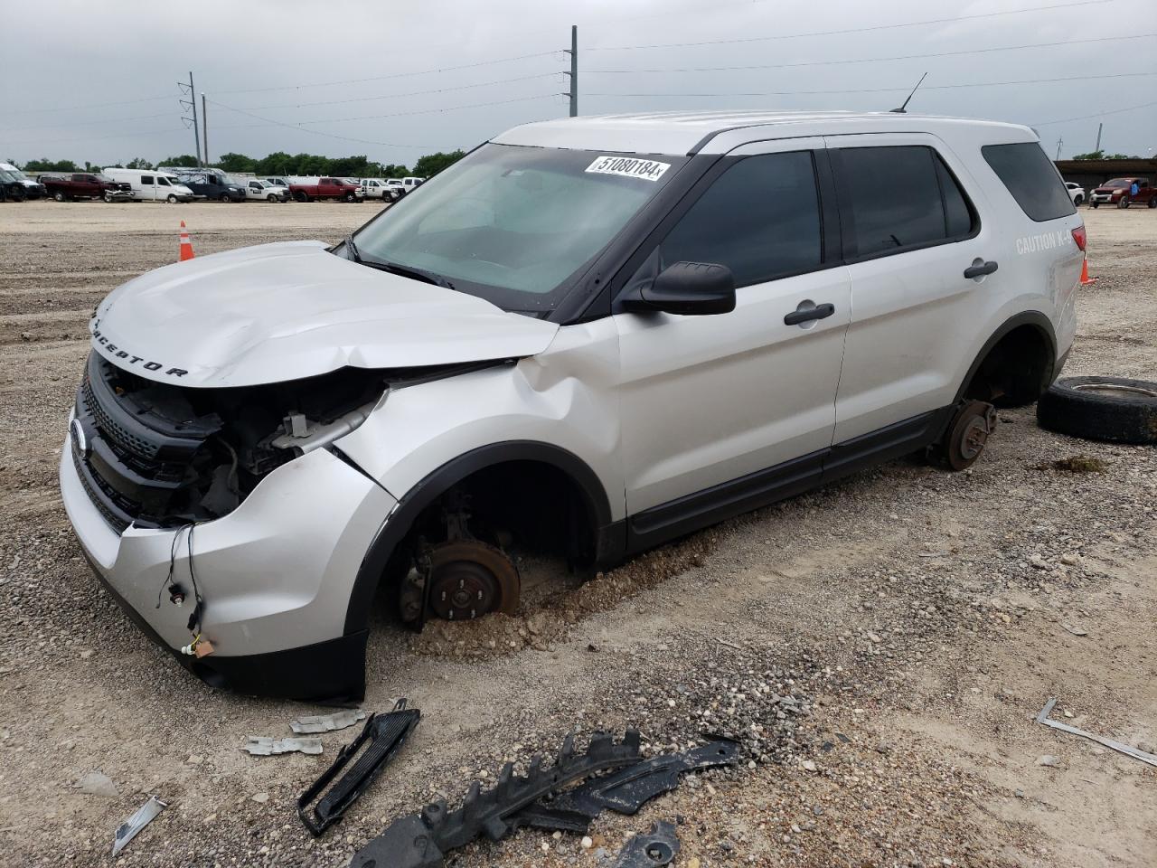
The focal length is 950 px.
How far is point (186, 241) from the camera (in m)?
8.125
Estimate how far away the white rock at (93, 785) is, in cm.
268.0
